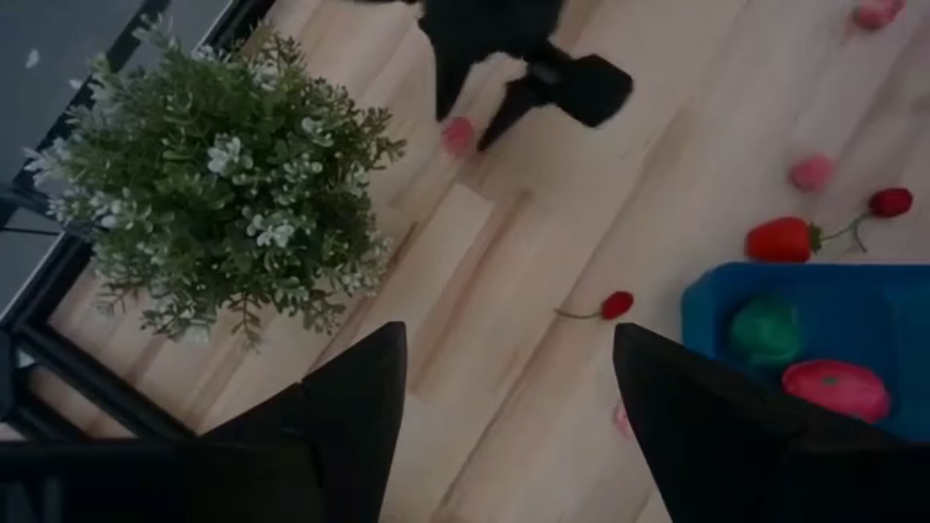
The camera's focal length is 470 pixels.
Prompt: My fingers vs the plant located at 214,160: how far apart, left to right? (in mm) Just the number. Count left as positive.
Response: +129

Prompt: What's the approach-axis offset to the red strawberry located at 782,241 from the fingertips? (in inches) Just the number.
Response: 10.1

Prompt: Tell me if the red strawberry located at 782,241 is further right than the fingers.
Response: Yes.

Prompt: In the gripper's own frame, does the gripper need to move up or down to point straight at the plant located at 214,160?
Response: up

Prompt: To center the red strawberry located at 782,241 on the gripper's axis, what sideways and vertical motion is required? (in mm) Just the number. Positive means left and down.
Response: (-236, +52)

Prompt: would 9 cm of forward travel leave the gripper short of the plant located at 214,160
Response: Yes.

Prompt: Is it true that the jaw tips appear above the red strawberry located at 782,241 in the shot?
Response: No.

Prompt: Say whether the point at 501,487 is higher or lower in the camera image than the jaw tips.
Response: Lower.

